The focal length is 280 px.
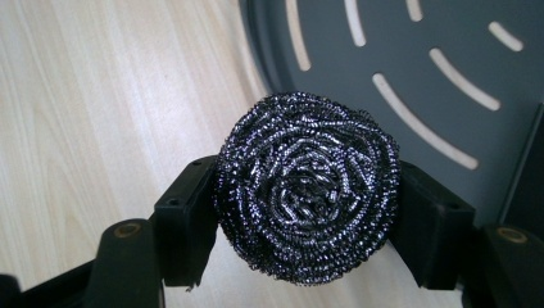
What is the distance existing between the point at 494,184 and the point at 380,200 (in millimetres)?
155

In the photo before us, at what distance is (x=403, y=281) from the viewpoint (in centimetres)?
17.7

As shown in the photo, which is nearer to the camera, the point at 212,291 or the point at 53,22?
the point at 212,291

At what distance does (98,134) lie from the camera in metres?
0.201

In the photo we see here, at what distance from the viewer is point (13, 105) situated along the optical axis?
0.685ft

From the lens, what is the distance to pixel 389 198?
0.071 metres

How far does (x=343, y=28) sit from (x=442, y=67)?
0.069 meters

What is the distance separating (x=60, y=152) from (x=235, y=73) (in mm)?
141

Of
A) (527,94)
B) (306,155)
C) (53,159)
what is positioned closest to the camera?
(306,155)

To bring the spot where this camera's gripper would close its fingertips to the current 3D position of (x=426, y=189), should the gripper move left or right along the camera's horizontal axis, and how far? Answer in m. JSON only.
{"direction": "right", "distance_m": 0.029}

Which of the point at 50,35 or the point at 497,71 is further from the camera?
the point at 50,35

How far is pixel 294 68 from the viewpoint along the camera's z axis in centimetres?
19.0

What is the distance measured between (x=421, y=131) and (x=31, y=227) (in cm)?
28.2

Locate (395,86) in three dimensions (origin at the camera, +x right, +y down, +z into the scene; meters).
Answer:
(0.082, -0.044, 0.183)

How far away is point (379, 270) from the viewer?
17.9cm

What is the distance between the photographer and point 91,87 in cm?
20.4

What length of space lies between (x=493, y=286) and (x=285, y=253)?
41 millimetres

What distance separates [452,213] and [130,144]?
19.8 cm

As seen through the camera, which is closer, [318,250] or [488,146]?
[318,250]

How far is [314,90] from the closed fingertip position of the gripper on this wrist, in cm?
9.2

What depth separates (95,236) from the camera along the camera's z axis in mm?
198

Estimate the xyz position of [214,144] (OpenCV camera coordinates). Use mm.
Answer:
(-39, -6, 193)

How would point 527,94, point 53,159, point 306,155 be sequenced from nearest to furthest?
1. point 306,155
2. point 527,94
3. point 53,159

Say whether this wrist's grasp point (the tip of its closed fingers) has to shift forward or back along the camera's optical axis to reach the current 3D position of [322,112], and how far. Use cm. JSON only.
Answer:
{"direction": "back", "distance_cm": 4.2}

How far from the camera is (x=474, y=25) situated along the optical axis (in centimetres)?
18.1

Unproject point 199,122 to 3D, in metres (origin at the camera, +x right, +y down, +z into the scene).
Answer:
(-0.050, -0.022, 0.195)

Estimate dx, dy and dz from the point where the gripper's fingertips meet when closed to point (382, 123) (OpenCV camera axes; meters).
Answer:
(0.064, -0.026, 0.070)
